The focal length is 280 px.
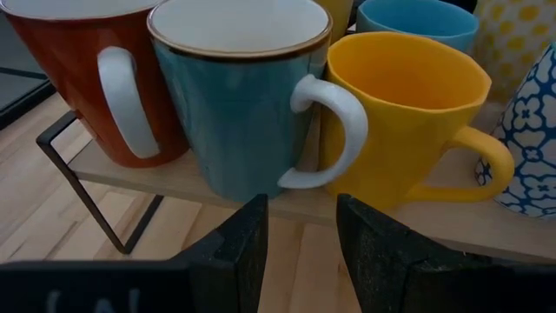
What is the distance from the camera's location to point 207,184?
8.62 inches

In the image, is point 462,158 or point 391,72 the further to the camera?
point 462,158

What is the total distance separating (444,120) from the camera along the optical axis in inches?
5.06

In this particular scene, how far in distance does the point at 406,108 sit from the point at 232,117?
8.2 centimetres

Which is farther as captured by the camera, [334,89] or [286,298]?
[286,298]

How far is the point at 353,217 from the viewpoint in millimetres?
86

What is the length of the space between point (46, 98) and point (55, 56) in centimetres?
48.4

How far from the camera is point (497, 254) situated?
0.615ft

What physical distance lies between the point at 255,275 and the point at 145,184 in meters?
0.167

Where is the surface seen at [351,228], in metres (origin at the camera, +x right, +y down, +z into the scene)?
(0.022, 0.022, 0.088)

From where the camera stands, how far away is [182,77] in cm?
13.0

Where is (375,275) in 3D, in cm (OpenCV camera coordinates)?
(2.5, 3.0, 7.3)

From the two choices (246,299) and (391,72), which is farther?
(391,72)

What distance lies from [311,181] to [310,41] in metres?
0.076

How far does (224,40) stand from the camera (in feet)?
0.439

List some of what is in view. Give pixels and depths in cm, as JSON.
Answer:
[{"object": "teal mug", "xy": [239, 96], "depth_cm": 13.0}]

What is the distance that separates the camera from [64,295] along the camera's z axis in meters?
0.035

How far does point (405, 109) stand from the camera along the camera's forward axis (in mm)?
126
